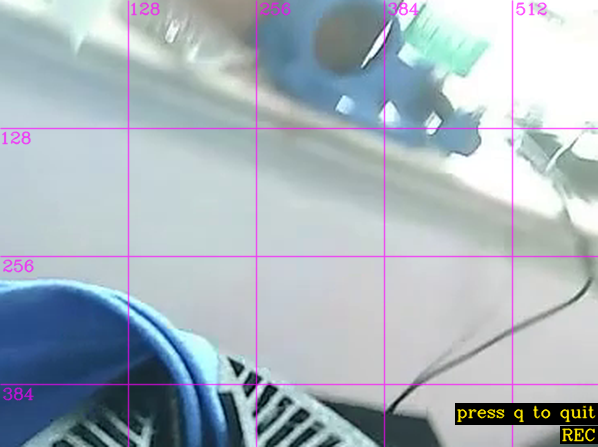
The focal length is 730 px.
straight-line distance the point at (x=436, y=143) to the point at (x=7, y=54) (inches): 11.8
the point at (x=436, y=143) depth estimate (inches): 21.5
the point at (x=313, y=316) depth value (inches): 24.5
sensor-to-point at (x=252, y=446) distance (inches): 4.0
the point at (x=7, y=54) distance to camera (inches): 16.4
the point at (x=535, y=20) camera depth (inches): 42.5
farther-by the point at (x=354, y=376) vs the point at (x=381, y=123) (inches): 6.6
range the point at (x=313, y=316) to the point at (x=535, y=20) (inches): 26.2
